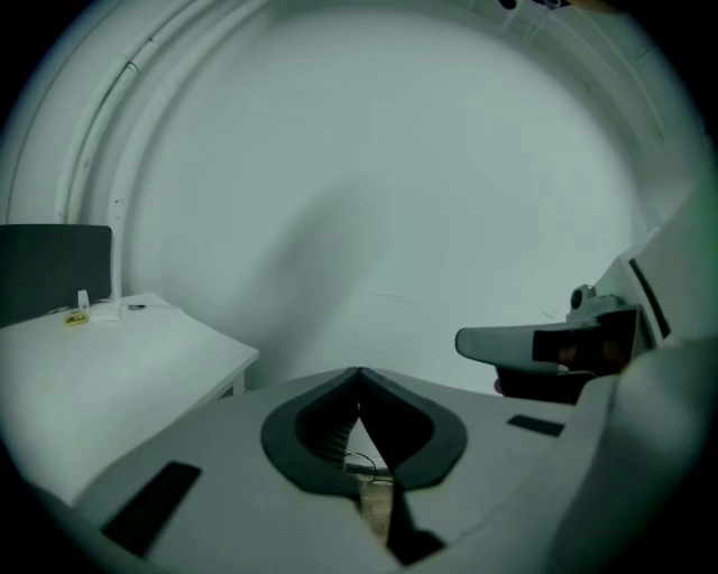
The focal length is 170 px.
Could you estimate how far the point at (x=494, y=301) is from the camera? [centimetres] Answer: 48.4 centimeters.
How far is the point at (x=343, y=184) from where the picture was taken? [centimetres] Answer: 45.4 centimeters.
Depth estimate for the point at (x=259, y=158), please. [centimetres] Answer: 44.2 centimeters.
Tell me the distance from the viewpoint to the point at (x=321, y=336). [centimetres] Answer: 51.3 centimeters.
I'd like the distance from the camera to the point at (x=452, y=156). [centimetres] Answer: 43.2 centimeters.
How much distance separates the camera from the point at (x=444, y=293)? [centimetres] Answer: 48.7 centimeters.
